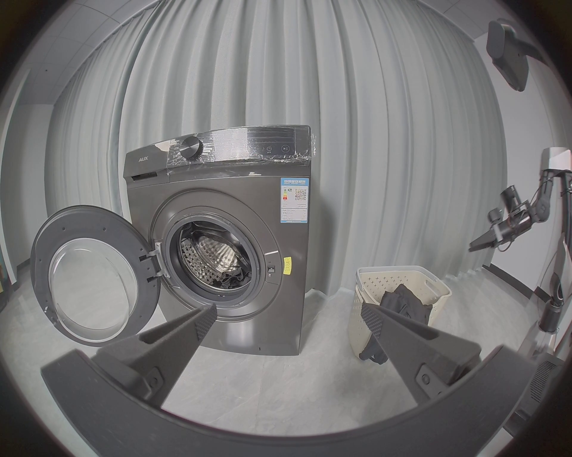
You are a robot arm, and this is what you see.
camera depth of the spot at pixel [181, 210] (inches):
15.5
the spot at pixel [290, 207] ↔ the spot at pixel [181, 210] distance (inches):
12.3
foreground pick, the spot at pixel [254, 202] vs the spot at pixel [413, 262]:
spot at pixel [254, 202]
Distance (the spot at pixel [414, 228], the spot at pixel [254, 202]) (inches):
40.2
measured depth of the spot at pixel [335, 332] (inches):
27.0
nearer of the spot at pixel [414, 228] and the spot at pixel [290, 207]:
spot at pixel [290, 207]
